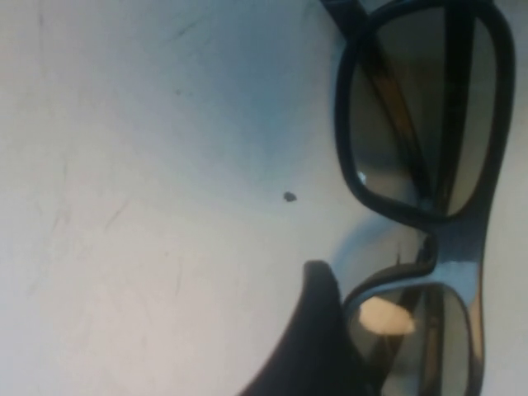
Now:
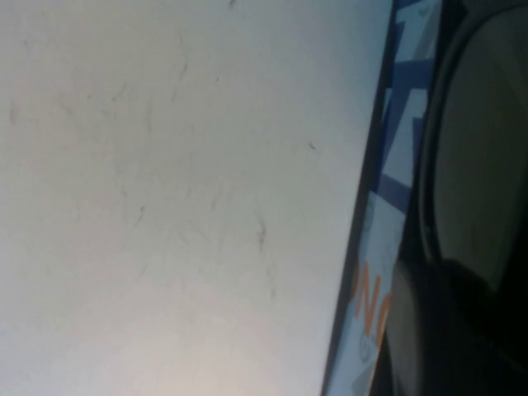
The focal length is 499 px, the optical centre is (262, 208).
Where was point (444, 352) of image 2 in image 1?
on the gripper
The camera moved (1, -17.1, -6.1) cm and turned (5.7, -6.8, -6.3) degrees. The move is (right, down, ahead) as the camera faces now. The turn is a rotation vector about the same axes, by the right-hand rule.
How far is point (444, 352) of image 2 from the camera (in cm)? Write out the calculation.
In image 1: it moves with the camera, so can't triangulate
Estimated depth: about 6.1 cm
